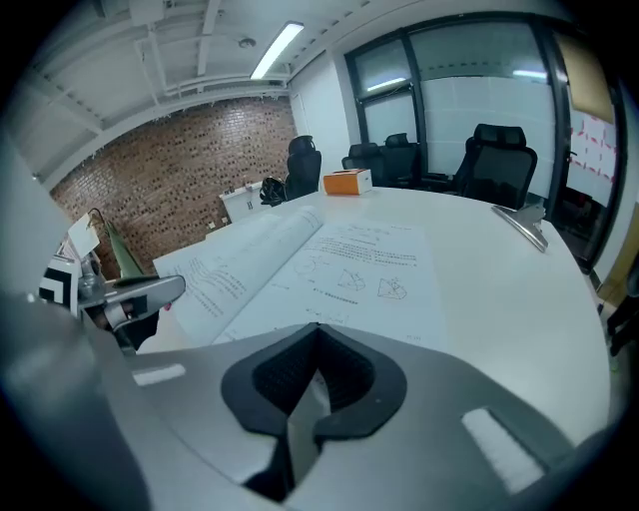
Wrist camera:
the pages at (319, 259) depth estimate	7 in
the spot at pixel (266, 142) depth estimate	91 in
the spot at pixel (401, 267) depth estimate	6 in
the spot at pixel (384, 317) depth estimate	4 in
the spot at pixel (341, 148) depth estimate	79 in
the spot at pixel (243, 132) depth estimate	79 in
